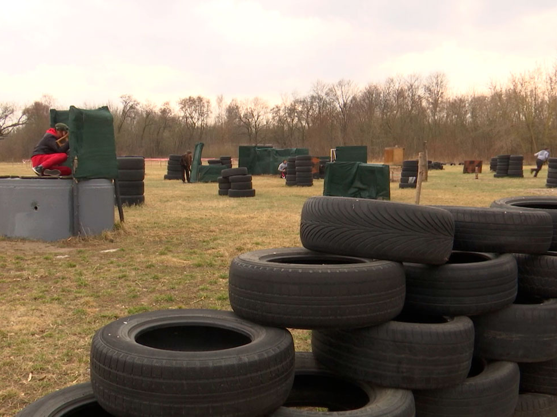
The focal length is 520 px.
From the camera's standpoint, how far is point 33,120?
64.4 metres

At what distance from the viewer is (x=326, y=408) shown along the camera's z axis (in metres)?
3.42

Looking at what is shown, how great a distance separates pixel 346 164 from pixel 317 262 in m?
12.7

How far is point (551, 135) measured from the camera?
162 feet

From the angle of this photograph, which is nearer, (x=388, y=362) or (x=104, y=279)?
(x=388, y=362)

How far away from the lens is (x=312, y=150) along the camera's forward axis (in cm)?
5728

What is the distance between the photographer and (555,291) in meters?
3.83

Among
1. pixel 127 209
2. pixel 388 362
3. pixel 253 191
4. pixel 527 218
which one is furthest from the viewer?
pixel 253 191

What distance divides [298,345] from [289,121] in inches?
2495

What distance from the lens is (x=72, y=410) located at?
2.67m

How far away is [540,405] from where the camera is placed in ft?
11.9

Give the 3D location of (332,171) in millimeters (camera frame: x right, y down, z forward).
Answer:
(1674, -1135, 16261)

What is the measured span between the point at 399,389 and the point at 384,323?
370 mm

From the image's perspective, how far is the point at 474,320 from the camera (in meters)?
3.53

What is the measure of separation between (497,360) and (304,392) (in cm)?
131

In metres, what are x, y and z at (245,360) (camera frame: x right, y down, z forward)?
(-0.16, 0.73, 2.49)

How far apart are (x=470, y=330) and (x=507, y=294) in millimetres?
511

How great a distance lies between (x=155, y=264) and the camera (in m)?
7.45

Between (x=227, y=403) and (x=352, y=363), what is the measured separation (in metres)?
0.93

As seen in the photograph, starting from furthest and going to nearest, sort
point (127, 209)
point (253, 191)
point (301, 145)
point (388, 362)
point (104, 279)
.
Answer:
point (301, 145) → point (253, 191) → point (127, 209) → point (104, 279) → point (388, 362)

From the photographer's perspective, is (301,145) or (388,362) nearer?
(388,362)

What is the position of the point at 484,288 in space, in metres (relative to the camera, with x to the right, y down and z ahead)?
(1.29, 0.50, 3.34)

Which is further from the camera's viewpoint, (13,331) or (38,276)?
(38,276)
